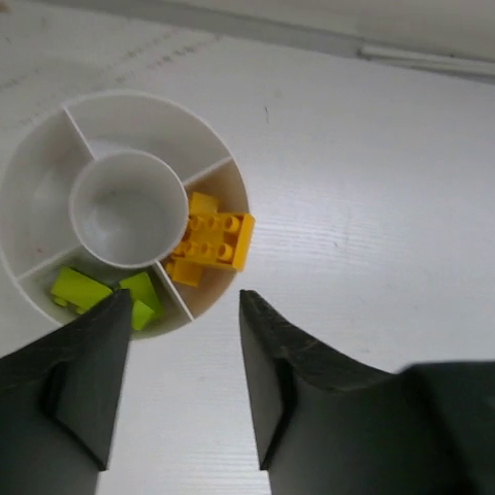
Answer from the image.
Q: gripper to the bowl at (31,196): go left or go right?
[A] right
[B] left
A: [B] left
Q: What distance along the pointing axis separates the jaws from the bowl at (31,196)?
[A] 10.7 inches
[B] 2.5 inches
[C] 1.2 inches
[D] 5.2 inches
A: [D] 5.2 inches
